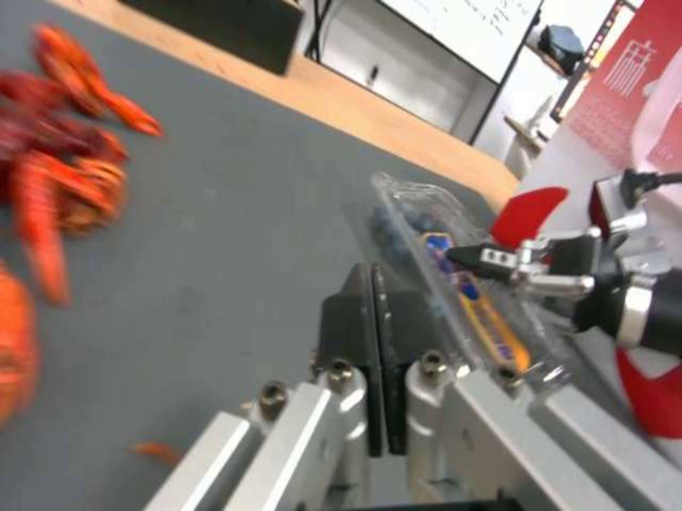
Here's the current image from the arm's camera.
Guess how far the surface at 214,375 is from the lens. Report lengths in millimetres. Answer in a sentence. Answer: The camera is 173 mm from the surface at 214,375.
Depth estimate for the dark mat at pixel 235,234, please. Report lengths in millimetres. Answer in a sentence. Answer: It's 244 mm away.
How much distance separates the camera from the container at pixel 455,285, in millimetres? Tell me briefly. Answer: Close to 302 mm.
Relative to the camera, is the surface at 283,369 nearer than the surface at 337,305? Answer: No.
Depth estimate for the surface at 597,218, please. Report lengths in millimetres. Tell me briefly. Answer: Estimated at 307 mm.
